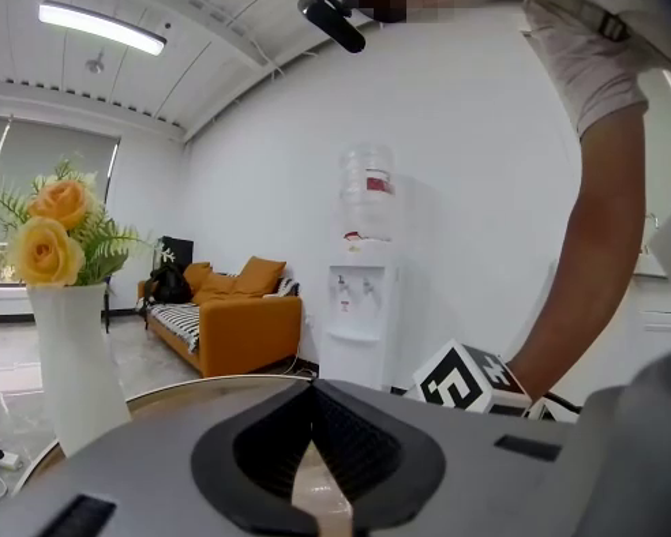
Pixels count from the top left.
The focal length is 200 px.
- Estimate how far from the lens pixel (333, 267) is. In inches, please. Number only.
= 35.8
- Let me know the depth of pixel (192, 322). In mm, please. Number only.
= 1029
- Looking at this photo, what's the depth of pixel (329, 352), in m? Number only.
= 0.906
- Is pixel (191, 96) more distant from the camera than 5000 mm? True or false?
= false
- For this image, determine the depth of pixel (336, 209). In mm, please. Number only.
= 1295
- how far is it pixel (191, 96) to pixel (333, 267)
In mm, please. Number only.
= 3130
